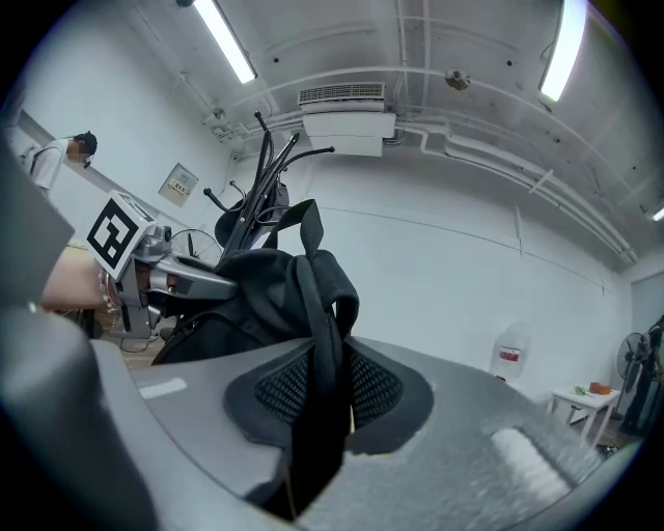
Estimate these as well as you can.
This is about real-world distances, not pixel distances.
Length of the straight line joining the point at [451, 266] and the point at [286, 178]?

Estimated: 215 centimetres.

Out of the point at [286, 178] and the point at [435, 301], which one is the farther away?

The farther one is the point at [286, 178].

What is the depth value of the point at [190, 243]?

Depth: 144 centimetres.

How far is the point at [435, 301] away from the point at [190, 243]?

approx 256 centimetres

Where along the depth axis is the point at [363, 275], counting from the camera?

Roughly 135 centimetres from the viewpoint.

